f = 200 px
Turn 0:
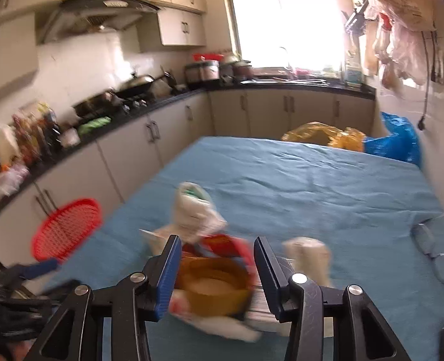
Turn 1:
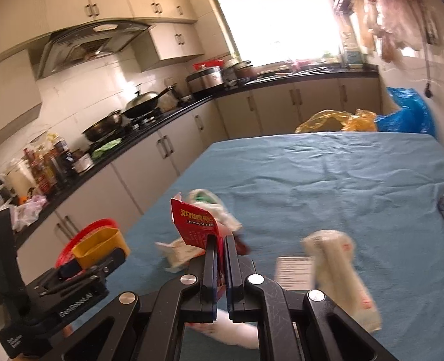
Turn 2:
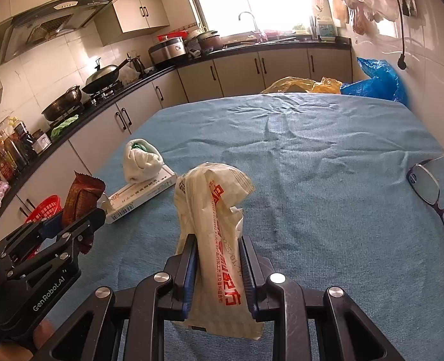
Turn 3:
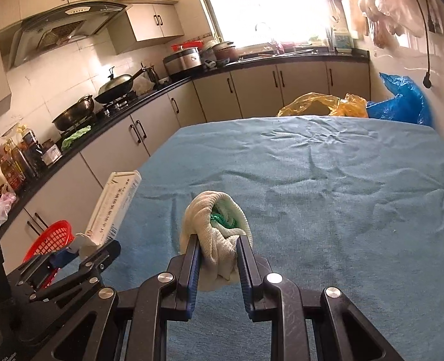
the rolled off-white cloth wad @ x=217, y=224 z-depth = 13 centimeters.
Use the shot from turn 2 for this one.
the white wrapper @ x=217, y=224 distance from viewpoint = 11 centimeters.
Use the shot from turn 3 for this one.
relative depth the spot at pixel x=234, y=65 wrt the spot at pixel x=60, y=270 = 112 centimeters.
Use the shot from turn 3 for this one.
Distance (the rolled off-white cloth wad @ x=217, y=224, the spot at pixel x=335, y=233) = 13 centimeters.
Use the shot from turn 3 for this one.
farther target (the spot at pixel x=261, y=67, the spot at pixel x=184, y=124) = The spot at pixel x=184, y=124.
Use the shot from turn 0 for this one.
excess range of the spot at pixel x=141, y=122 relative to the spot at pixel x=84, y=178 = 29 centimeters.
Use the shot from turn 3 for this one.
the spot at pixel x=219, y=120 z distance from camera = 169 centimeters.
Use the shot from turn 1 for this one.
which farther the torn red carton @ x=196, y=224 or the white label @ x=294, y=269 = The white label.
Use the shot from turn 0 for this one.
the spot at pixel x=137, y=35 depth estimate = 135 centimeters.
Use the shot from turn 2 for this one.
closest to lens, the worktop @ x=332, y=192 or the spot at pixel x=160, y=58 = The worktop @ x=332, y=192.
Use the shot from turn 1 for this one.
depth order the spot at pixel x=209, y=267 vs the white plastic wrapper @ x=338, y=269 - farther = The white plastic wrapper @ x=338, y=269.
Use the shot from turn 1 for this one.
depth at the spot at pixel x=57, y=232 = 63 centimeters.
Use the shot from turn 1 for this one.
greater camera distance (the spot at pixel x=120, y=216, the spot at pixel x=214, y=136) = The spot at pixel x=214, y=136.
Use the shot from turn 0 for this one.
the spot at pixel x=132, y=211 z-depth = 34 centimeters.
